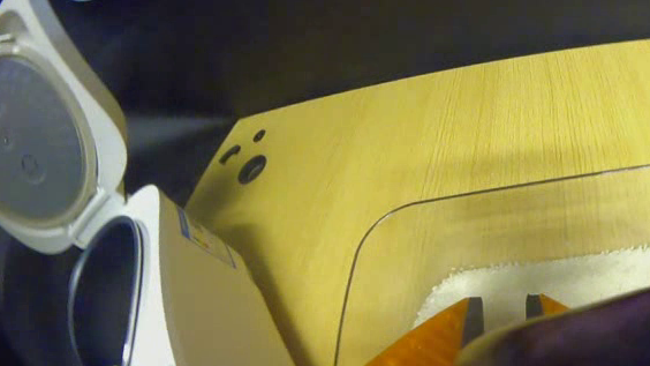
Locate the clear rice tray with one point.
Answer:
(398, 240)

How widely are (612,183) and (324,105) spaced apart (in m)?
0.403

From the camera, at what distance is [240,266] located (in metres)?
0.333

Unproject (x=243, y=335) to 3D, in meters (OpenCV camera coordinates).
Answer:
(-0.071, 0.122, 0.250)

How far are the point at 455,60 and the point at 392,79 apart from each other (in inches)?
3.61

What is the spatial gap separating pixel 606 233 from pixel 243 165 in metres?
0.485

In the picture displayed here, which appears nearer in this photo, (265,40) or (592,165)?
(592,165)

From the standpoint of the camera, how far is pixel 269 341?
27.2cm

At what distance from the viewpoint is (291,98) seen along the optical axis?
1.799 feet

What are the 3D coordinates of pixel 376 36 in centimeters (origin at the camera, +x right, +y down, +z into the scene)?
(4.8, -18.7, 39.4)

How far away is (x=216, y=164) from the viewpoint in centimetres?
62.7

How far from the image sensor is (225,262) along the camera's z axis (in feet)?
1.022

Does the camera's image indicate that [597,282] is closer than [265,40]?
Yes

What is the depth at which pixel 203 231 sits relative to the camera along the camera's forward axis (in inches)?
12.47

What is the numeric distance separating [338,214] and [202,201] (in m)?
0.289

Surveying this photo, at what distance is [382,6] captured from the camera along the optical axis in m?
0.346

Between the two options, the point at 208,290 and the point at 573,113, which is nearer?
the point at 208,290

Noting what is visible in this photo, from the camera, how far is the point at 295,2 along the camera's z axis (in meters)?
0.359
